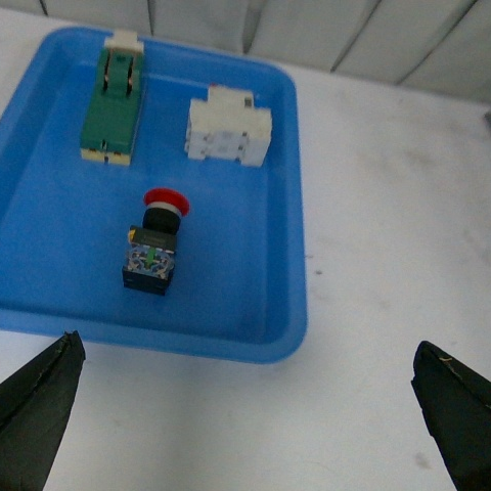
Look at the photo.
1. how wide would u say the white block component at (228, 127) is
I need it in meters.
0.076 m
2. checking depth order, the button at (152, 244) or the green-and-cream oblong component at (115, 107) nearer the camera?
the button
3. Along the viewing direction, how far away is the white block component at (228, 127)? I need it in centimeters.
36.9 cm
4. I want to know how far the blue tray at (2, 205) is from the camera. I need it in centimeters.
32.3 cm
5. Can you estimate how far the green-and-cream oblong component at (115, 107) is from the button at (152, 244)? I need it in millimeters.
153 mm
